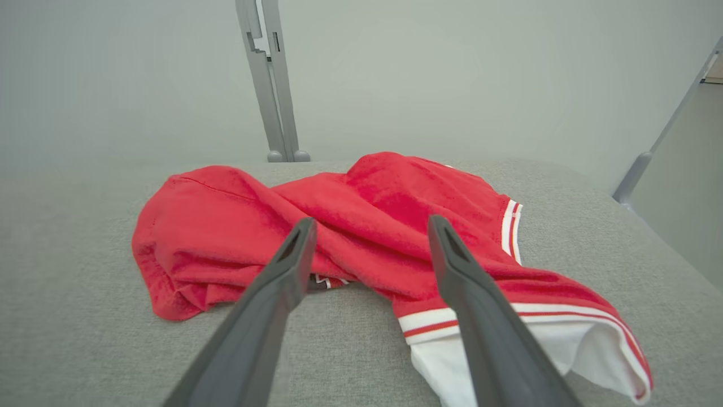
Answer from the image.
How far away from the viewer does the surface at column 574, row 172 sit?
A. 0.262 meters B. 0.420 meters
B

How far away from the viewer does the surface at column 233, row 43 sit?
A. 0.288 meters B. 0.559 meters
B

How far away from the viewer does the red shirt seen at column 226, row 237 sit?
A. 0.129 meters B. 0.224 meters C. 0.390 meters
B

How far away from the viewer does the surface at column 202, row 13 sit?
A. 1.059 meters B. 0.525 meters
B

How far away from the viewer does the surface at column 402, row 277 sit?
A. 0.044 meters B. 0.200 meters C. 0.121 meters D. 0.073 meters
B

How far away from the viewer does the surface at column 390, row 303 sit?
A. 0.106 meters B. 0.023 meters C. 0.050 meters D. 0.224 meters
D

